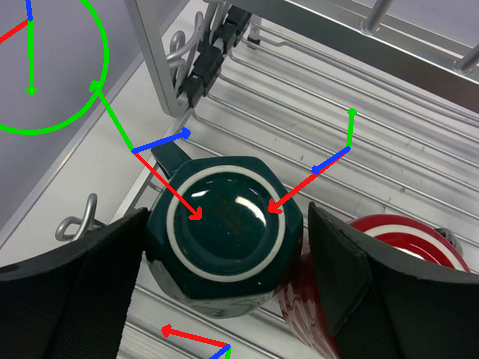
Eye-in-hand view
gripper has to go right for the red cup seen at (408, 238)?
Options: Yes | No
Yes
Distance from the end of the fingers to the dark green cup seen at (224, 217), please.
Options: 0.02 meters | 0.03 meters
0.03 meters
